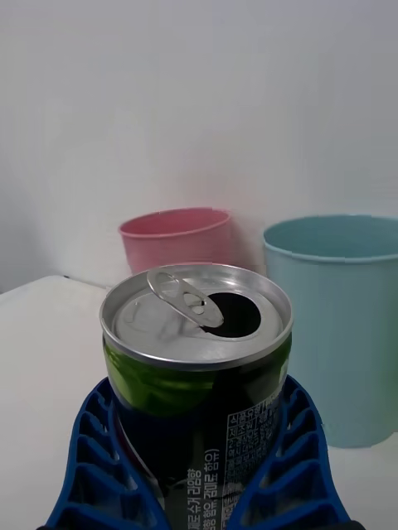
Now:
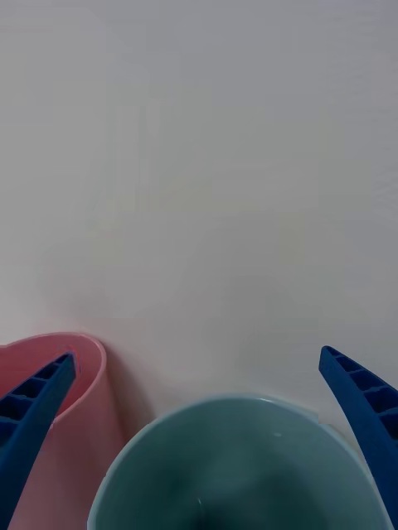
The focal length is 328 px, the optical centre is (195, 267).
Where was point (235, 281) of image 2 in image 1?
[335, 135]
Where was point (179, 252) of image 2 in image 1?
[297, 124]
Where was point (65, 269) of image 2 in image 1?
[199, 157]
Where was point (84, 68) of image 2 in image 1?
[246, 8]
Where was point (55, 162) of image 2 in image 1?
[209, 76]
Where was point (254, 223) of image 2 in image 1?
[353, 93]
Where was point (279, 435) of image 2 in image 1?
[357, 235]
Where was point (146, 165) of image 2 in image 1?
[281, 67]
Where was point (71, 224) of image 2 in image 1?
[213, 120]
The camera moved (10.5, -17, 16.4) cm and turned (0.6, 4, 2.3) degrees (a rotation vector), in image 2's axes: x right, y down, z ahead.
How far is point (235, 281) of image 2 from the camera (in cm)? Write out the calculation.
Same point in image 1: (335, 135)
Lens distortion: small
Corrected for the turn = (335, 135) rotated by (-0.6, -4, -2.3) degrees = (303, 137)
Disparity in y = 137 - 281 = -144 px
Pixels from centre = 137 - 267 = -130 px
Depth = (focal length * move down - pixels from centre * move ahead) / disparity = (328 * (-17) - (-130) * 16.4) / (-144) = (-5576 - (-2132)) / (-144) = -3444 / (-144) = 23.9 cm
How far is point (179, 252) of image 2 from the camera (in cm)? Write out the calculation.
Same point in image 1: (297, 124)
Lens distortion: small
Corrected for the turn = (297, 124) rotated by (-0.6, -4, -2.3) degrees = (266, 127)
Disparity in y = 127 - 252 = -125 px
Pixels from centre = 127 - 267 = -140 px
Depth = (focal length * move down - pixels from centre * move ahead) / disparity = (328 * (-17) - (-140) * 16.4) / (-125) = (-5576 - (-2296)) / (-125) = -3280 / (-125) = 26.2 cm
